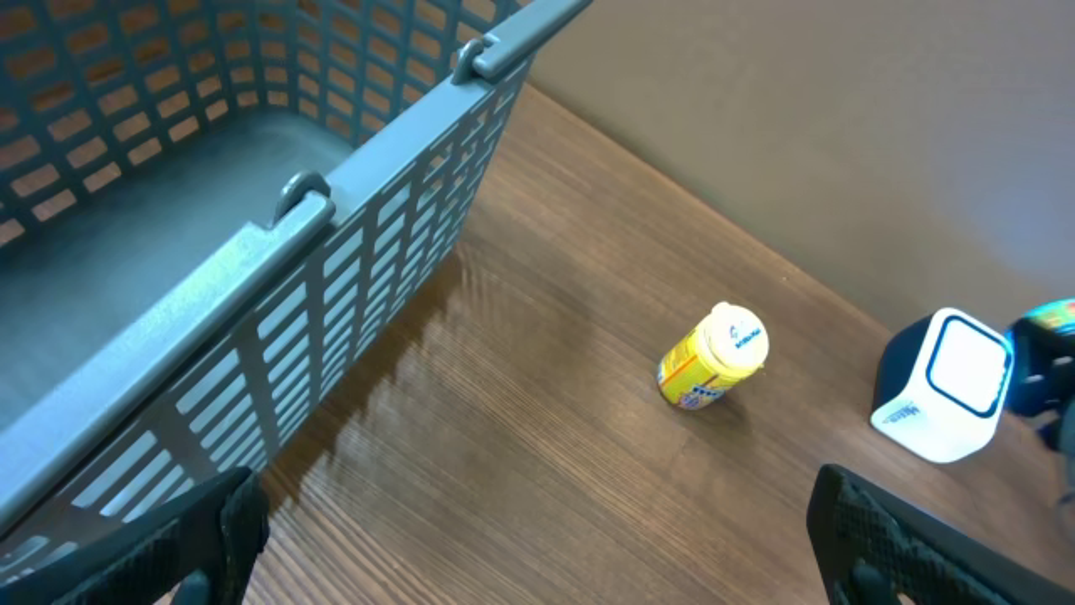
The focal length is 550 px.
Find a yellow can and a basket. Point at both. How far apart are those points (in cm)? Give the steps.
Yellow can: pixel (723, 352), depth ≈ 41.3 cm
Basket: pixel (237, 199), depth ≈ 44.4 cm
Gap across the image ≈ 40.6 cm
Depth gap = 44.4 − 41.3 = 3.1 cm
Straight-line distance = √(gap across the image² + depth gap²) = √(40.6² + 3.1²) = 40.7 cm
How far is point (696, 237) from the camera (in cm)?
61.3
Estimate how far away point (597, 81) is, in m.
0.645
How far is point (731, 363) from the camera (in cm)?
41.3
